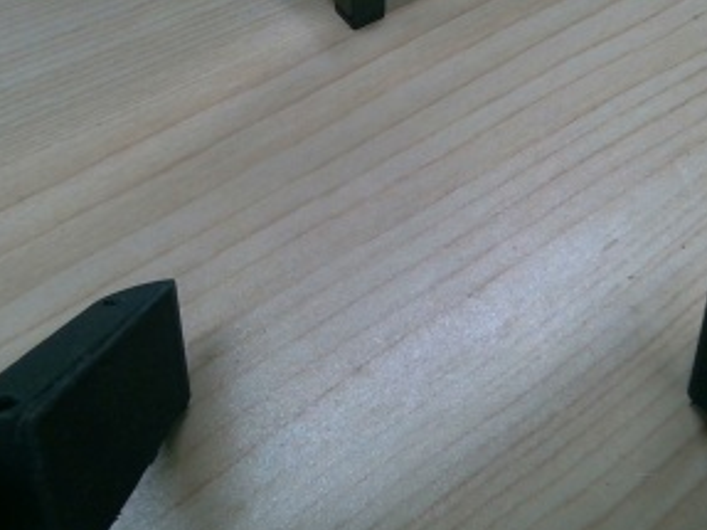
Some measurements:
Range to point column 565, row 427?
4.5 inches
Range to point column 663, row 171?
5.7 inches
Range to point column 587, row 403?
4.6 inches
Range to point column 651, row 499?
4.2 inches
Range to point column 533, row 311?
5.0 inches
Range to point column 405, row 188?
5.6 inches
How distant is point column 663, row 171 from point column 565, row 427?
3.1 inches
